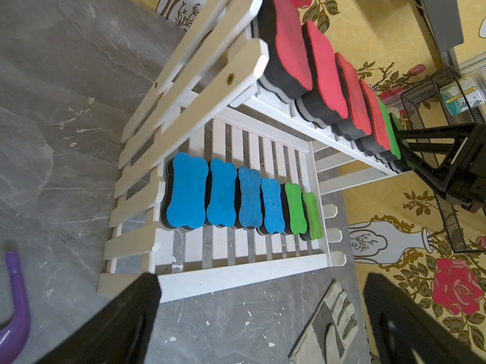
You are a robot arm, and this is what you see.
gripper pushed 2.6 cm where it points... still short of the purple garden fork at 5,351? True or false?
true
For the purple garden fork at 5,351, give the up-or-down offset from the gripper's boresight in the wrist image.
down 14.9 cm
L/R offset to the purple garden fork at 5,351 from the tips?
left 23.4 cm
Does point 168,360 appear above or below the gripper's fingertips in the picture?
below
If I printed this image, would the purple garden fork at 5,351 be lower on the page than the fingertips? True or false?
true
